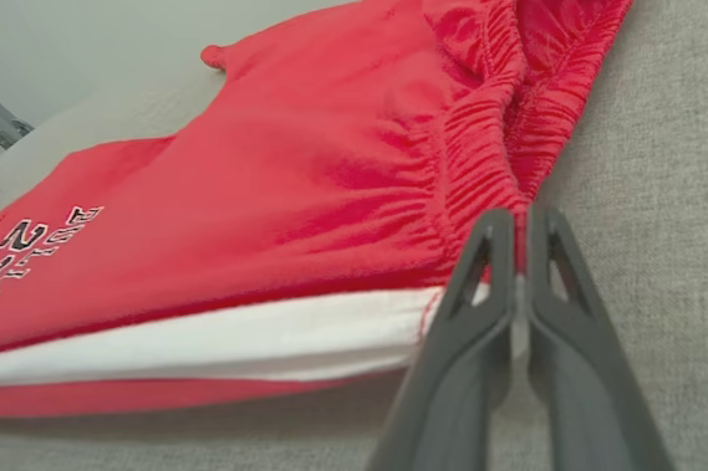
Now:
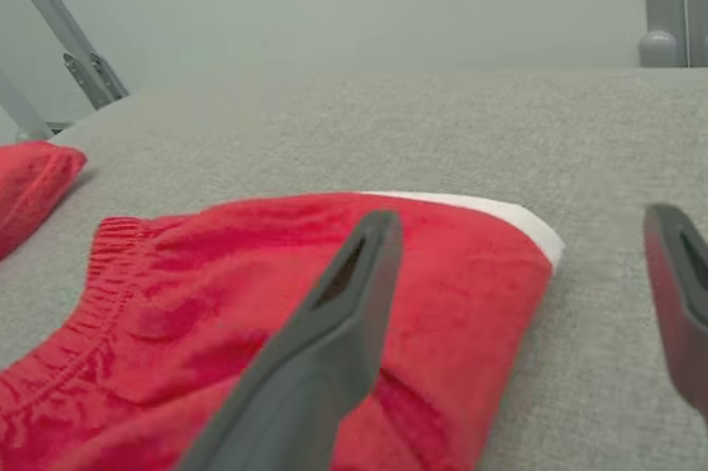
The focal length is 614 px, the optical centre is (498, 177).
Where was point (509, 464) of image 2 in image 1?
hidden
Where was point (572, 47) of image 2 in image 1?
hidden
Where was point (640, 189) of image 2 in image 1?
hidden
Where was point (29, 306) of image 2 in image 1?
out of view
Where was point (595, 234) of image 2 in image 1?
hidden
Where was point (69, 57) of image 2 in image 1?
out of view
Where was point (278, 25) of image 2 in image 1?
[173, 46]
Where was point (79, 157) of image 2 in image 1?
out of view
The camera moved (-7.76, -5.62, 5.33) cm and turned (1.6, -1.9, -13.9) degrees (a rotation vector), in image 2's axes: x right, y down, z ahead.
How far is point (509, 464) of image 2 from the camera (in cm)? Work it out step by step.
Match in image 1: hidden, so can't triangulate
Depth ≈ 16.5 cm
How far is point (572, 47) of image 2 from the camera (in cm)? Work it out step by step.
Match in image 1: hidden, so can't triangulate
Depth ≈ 67.4 cm
